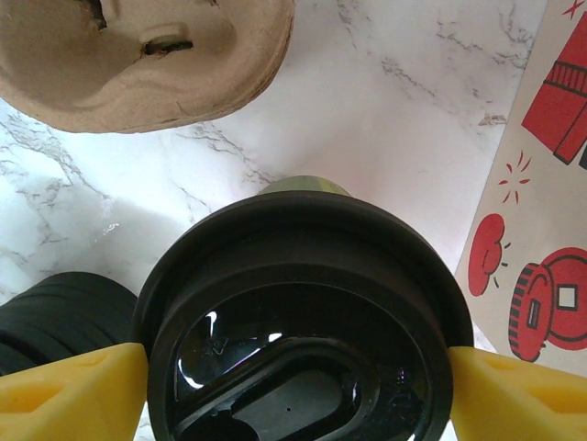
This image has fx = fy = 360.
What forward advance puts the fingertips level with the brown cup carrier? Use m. 0.08 metres
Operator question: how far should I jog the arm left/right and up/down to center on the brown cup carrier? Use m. left by 0.08 metres; up by 0.07 metres
